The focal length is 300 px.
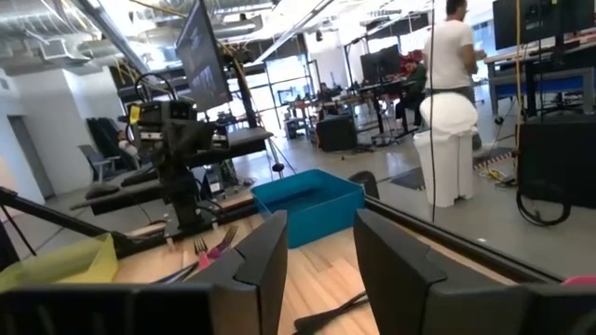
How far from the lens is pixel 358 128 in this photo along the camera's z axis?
542.8 centimetres

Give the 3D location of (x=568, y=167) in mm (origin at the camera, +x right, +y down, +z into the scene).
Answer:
(1723, -20, 1887)

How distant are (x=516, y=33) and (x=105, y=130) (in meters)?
5.235

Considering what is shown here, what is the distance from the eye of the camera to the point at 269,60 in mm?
5270

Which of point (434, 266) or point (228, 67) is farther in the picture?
point (228, 67)

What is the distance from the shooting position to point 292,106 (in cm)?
532.6

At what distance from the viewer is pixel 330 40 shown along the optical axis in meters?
5.387

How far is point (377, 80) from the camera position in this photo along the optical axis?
4.640m

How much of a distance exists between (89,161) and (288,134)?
322.5 cm

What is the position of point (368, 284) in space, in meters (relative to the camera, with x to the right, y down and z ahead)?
(0.022, 0.035, 0.093)

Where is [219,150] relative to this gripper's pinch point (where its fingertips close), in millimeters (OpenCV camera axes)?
(-168, -60, 512)

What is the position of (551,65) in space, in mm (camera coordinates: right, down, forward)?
(1927, -789, 2249)

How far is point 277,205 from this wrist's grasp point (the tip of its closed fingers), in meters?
0.673

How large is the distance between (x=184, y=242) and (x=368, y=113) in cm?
510.4

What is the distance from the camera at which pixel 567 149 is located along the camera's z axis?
187.1 cm

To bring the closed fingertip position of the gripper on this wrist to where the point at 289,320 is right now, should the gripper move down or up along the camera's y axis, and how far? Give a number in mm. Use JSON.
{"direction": "down", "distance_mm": 168}

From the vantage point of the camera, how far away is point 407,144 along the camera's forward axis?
4.570 m

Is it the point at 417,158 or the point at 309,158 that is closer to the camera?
the point at 417,158

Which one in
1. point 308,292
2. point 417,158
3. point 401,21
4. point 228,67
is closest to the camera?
point 308,292

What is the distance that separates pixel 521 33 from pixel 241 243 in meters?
2.921

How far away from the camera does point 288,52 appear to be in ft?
17.530

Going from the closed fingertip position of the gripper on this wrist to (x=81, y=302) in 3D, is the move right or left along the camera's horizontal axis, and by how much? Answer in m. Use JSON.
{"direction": "left", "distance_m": 0.035}

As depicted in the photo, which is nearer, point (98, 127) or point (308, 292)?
point (308, 292)

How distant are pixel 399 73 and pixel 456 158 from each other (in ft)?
8.522

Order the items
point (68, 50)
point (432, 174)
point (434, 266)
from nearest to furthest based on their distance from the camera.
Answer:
point (434, 266)
point (432, 174)
point (68, 50)

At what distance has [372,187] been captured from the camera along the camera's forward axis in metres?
0.754

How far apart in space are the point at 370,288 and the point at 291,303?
1.124ft
